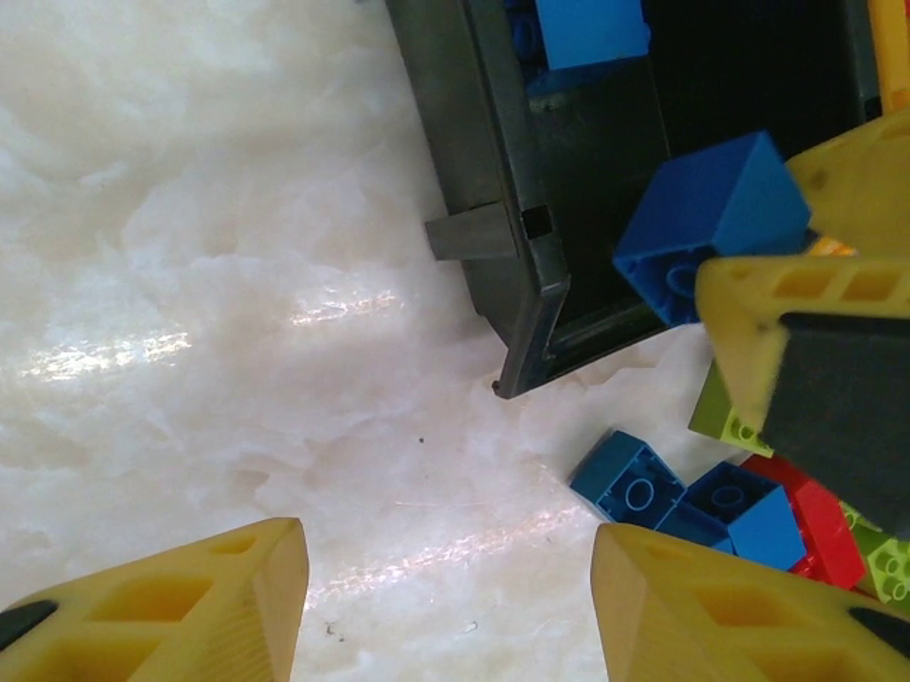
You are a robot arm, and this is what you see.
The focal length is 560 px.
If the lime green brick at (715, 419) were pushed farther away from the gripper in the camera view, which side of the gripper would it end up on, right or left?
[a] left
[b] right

[b]

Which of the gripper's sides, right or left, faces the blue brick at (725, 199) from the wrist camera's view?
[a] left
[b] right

[b]

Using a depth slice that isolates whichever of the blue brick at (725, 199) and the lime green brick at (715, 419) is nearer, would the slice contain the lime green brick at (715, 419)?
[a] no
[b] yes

[a]

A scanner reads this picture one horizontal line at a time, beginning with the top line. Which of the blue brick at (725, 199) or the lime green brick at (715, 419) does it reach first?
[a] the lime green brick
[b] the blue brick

[b]

